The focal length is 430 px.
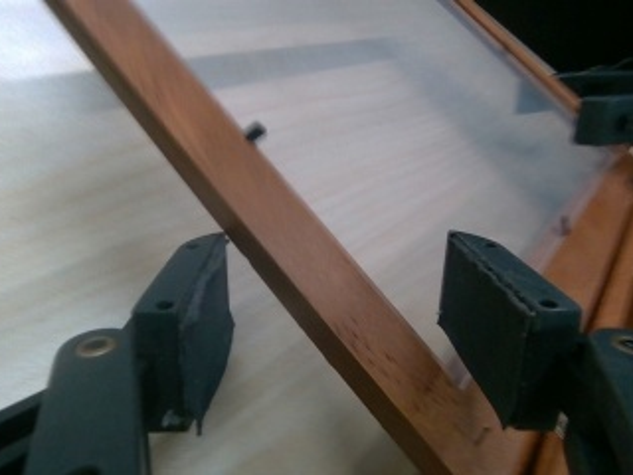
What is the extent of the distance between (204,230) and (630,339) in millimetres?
122

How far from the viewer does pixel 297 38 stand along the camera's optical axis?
0.879 feet

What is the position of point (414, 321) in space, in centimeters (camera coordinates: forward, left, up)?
(17.0, -3.8, -3.3)

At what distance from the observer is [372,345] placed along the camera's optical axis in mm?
85

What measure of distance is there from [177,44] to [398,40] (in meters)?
0.195

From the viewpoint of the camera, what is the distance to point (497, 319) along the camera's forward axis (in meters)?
0.078

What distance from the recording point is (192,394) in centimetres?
7.1

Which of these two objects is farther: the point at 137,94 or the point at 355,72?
the point at 355,72

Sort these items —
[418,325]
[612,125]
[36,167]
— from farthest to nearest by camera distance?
1. [612,125]
2. [418,325]
3. [36,167]

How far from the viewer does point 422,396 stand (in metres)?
0.083

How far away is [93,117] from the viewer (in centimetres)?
15.9

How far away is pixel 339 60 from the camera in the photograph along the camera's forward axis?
0.273m

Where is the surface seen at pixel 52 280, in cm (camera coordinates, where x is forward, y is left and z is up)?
(11.8, 7.6, -1.2)

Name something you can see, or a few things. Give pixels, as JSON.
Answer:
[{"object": "small dark latch peg", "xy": [256, 129]}]

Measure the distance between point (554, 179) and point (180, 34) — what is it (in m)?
0.262

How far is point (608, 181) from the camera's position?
0.725 ft

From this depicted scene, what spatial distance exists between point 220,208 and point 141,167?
8.2 cm

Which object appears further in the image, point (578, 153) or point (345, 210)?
point (578, 153)
